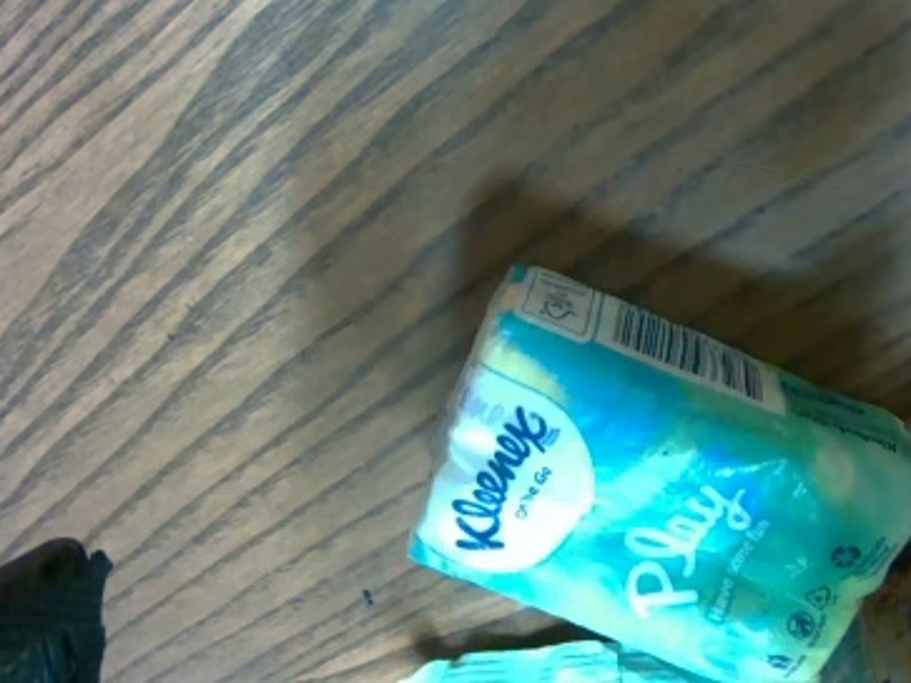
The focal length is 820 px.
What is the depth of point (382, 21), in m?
0.13
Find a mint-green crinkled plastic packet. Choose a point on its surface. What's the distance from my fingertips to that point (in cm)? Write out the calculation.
Where the fingertips would meet: at (525, 587), depth ≈ 9.5 cm
Mint-green crinkled plastic packet: at (676, 495), depth ≈ 12.7 cm
Forward = object depth − fingertip depth = 12.7 − 9.5 = 3.2 cm
Right of the fingertips ≈ 2.3 cm
Down from the fingertips ≈ -0.2 cm
Straight-line distance = √(forward² + right² + down²) = √(3.2² + 2.3² + (-0.2)²) = 3.9 cm
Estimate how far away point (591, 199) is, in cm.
14.0
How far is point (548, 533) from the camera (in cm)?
13.4
